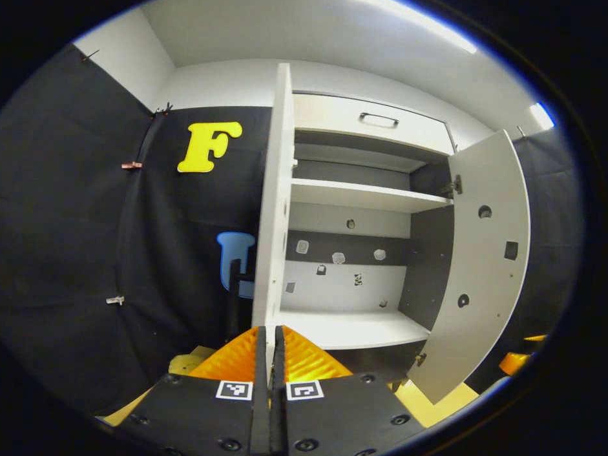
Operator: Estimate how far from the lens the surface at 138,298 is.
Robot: about 27.0 inches
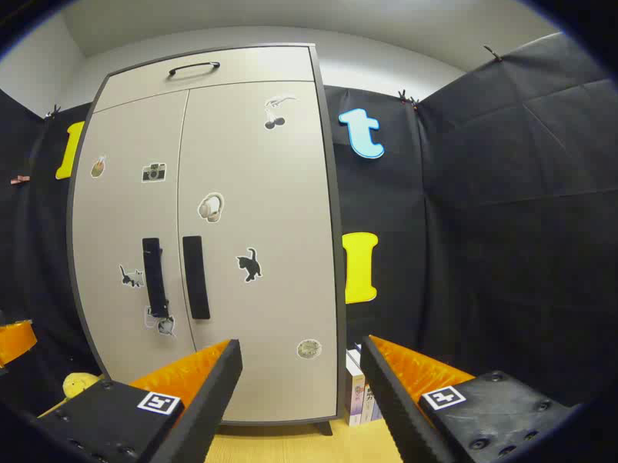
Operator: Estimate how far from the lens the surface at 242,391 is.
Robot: about 13.9 inches
